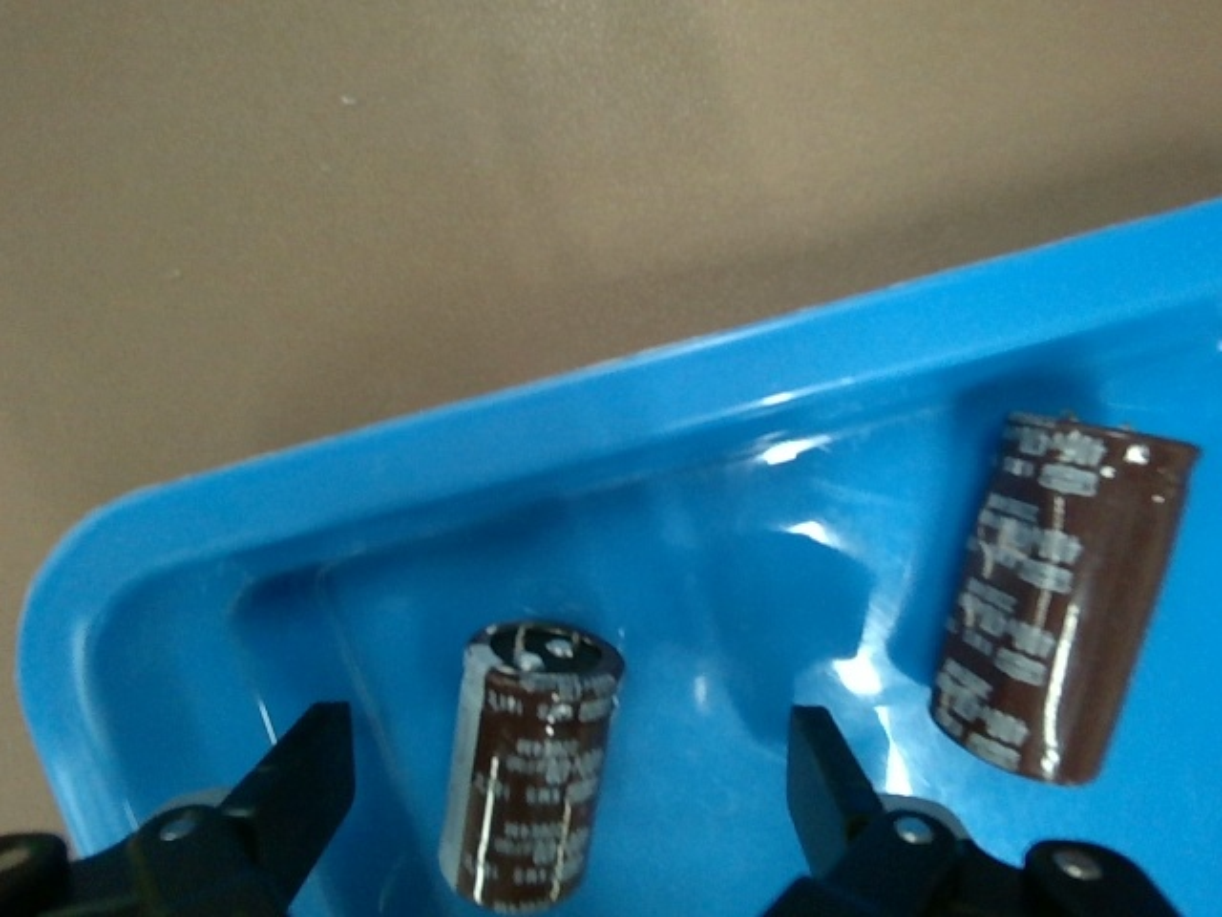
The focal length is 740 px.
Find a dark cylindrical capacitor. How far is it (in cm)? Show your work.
Pixel: (1072, 543)
Edges: (1002, 766), (1105, 428)
Apparent size = sqrt((1105 - 1002)^2 + (766 - 428)^2) = 353 px
Real size: about 6.0 cm
Depth = focal length * real size / apparent size = 740 * 6.0 / 353 = 12.6 cm
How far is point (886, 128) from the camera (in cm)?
13.8
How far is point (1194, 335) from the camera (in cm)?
13.9
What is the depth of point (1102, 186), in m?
0.138
